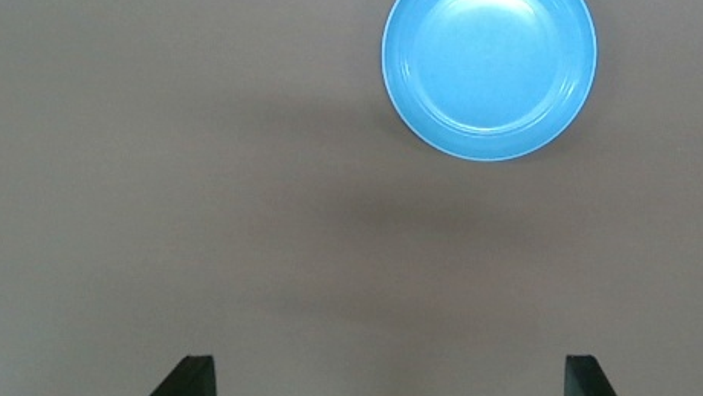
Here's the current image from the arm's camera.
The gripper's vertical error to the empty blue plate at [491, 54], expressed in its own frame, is 11 cm up.
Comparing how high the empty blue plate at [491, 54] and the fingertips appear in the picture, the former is higher.
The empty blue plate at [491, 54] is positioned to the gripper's right.
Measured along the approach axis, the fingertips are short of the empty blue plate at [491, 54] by 41 cm.
